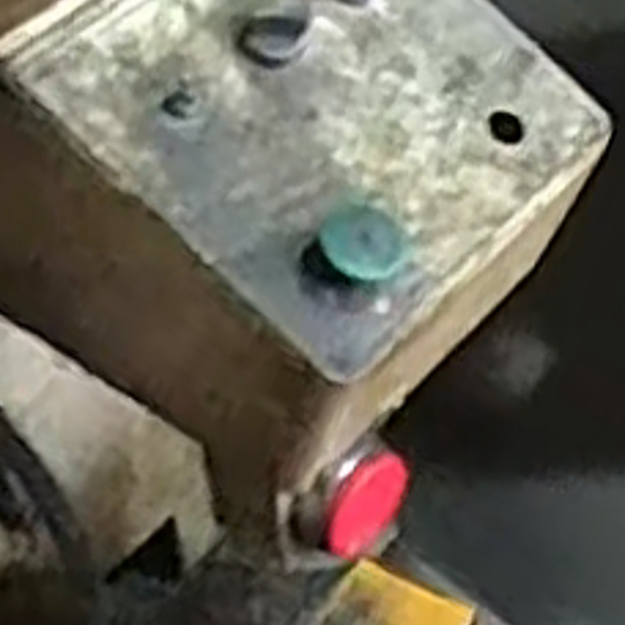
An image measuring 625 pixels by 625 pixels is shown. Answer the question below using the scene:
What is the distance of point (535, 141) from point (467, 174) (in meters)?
0.05

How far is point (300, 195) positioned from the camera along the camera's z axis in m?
0.79

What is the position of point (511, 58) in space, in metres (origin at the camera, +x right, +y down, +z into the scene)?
(0.103, -0.131, 0.859)

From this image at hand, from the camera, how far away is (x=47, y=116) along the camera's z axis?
78.5 cm

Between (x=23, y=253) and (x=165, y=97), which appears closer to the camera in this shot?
(x=165, y=97)

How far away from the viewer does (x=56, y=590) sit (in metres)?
1.18

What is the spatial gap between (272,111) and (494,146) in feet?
0.38

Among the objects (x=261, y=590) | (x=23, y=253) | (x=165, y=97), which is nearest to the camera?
(x=165, y=97)

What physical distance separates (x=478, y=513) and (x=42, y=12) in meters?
0.96

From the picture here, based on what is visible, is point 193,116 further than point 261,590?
No

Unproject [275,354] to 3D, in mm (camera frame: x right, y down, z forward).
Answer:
(-17, 20, 777)

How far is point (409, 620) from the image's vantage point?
1.09m

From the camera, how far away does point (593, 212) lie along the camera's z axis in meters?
1.49

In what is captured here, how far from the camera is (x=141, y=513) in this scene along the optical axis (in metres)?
1.42

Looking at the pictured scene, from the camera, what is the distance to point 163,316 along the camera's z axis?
82.7cm

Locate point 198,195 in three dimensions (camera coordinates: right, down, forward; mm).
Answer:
(-53, -54, 780)

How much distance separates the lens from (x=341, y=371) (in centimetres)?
75.9

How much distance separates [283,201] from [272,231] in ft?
0.07

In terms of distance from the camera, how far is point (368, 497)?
902 millimetres

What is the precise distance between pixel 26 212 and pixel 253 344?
0.526 ft

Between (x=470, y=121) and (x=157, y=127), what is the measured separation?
16.0cm

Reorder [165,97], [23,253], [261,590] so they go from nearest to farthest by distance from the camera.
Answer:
[165,97], [23,253], [261,590]
